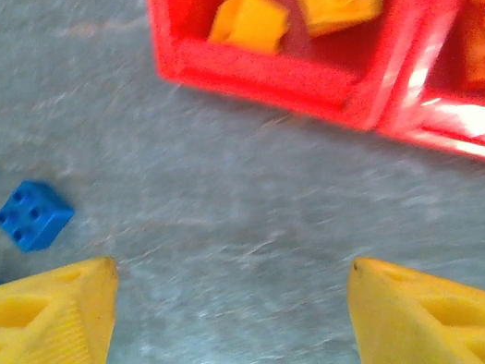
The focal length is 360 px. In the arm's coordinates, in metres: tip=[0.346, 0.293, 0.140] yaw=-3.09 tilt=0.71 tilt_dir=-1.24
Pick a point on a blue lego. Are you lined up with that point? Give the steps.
Blue lego: at (33, 215)
Where the gripper would land if lowered vertically: (279, 246)
Error right in the picture ≈ -0.143 m
Error up in the picture ≈ 0.017 m
Picture right, in the arm's axes = (cos(yaw), sin(yaw)) = (cos(-3.09), sin(-3.09)) = (-0.999, -0.052)
Picture up, in the arm's axes = (-sin(yaw), cos(yaw)) = (0.052, -0.999)
Move = error right × picture right + error up × picture up = -0.143 × (-0.999, -0.052) + 0.017 × (0.052, -0.999) = (0.144, -0.010) m
Goal = tip + move = (0.346, 0.293) + (0.144, -0.010) = (0.490, 0.283) m
Distance to move = √(0.144² + (-0.010)²) = 0.144 m
Lined up (within 0.02 m)? 0.144 ≥ 0.02, so no
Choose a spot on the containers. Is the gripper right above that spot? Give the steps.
Containers: at (283, 92)
Where the gripper would land if lowered vertically: (279, 246)
Error right in the picture ≈ 0.008 m
Error up in the picture ≈ 0.077 m
Picture right, in the arm's axes = (cos(yaw), sin(yaw)) = (cos(-3.09), sin(-3.09)) = (-0.999, -0.052)
Picture up, in the arm's axes = (-sin(yaw), cos(yaw)) = (0.052, -0.999)
Move = error right × picture right + error up × picture up = 0.008 × (-0.999, -0.052) + 0.077 × (0.052, -0.999) = (-0.004, -0.077) m
Goal = tip + move = (0.346, 0.293) + (-0.004, -0.077) = (0.342, 0.216) m
Distance to move = √((-0.004)² + (-0.077)²) = 0.077 m
Lined up (within 0.02 m)? 0.077 ≥ 0.02, so no
